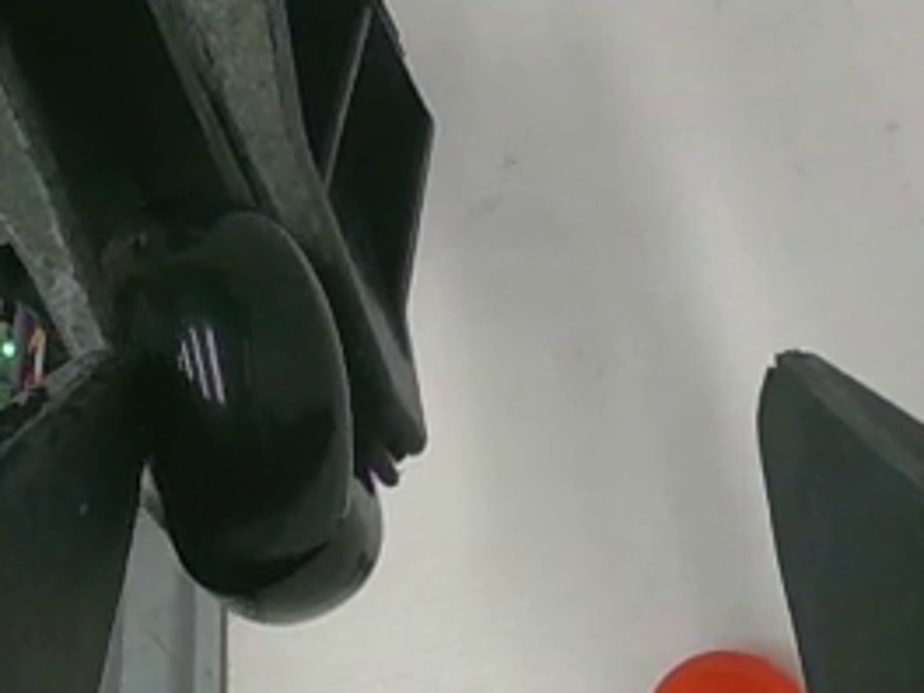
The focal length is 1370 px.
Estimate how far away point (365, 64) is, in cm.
22.2
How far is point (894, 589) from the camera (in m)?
0.105
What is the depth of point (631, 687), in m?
0.409
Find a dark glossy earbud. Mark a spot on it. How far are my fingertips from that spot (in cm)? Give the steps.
Where the fingertips would meet: pixel (454, 378), depth ≈ 14.9 cm
Dark glossy earbud: pixel (232, 344), depth ≈ 14.3 cm
Ahead = object depth − fingertip depth = 14.3 − 14.9 = -0.6 cm
Right of the fingertips ≈ -2.3 cm
Down from the fingertips ≈ -0.4 cm
Straight-line distance = √(ahead² + right² + down²) = √((-0.6)² + (-2.3)² + (-0.4)²) = 2.4 cm
